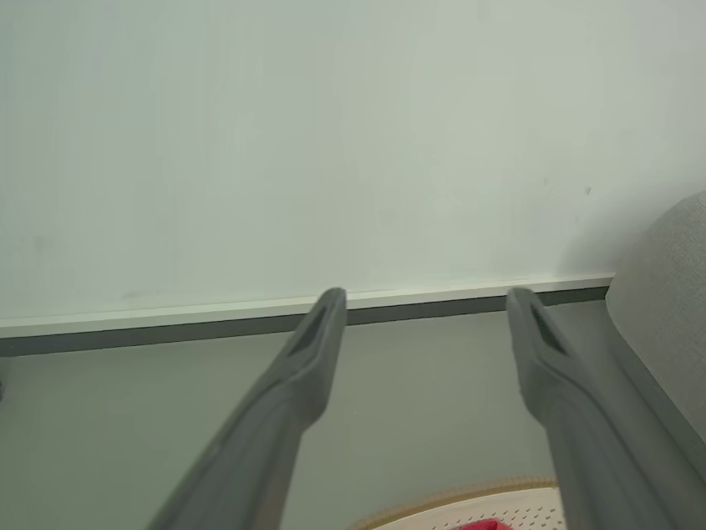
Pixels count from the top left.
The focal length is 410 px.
the surface at (x=60, y=316) z-depth	0.632 m
range to the surface at (x=31, y=325)	0.623 m
the surface at (x=340, y=457) observed depth	0.528 m
the surface at (x=31, y=325) to the surface at (x=60, y=316) straight line	0.037 m
the surface at (x=327, y=250) depth	0.609 m
nearer the camera, the surface at (x=96, y=46) or the surface at (x=12, y=405)	the surface at (x=96, y=46)
viewer distance to the surface at (x=565, y=160)	0.555 m
